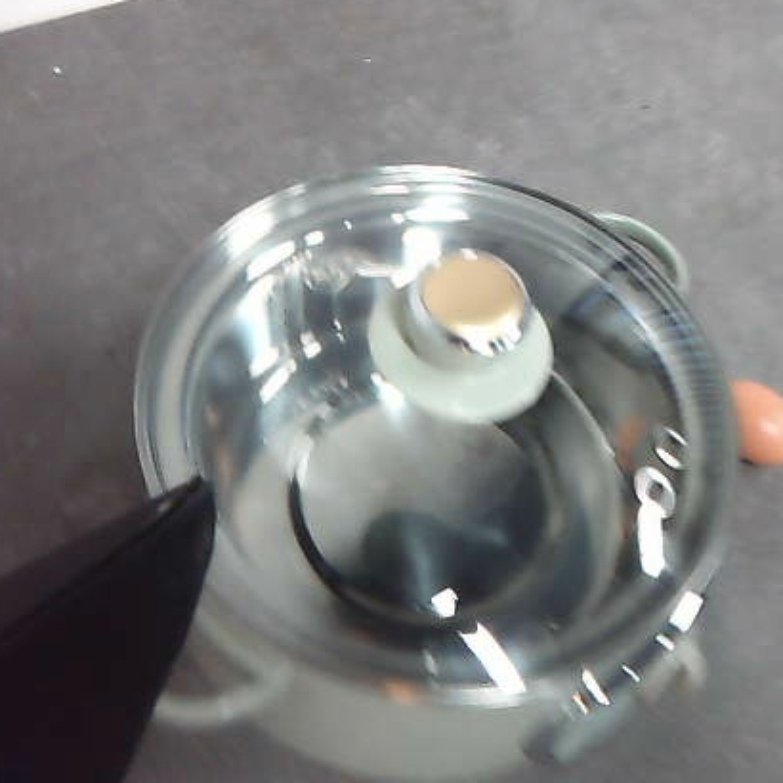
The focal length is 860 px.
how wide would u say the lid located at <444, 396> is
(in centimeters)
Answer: It's about 23.7 cm across.
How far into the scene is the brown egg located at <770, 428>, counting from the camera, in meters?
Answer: Looks like 0.507 m.
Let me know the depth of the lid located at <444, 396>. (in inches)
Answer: Estimated at 12.4 in.
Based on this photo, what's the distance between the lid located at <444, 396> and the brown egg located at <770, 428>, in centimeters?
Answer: Somewhere around 26.3 cm.
